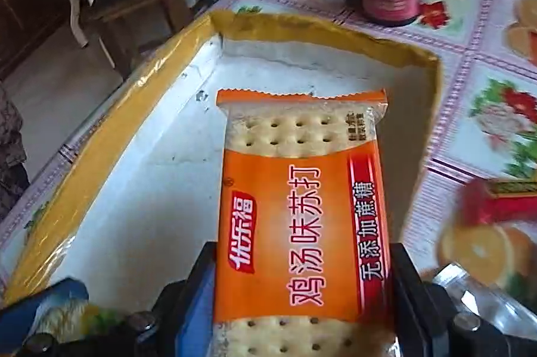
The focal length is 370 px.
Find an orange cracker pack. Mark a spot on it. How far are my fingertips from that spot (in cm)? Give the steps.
Where the fingertips would meet: at (307, 257), depth ≈ 12.9 cm
Orange cracker pack: at (303, 335), depth ≈ 9.5 cm
Ahead = object depth - fingertip depth = 9.5 - 12.9 = -3.4 cm
Right of the fingertips ≈ -0.1 cm
Down from the fingertips ≈ 1.4 cm
Total distance = √(ahead² + right² + down²) = √((-3.4)² + (-0.1)² + 1.4²) = 3.7 cm
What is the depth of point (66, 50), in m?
1.94
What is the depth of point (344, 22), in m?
0.32
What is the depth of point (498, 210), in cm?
18.2
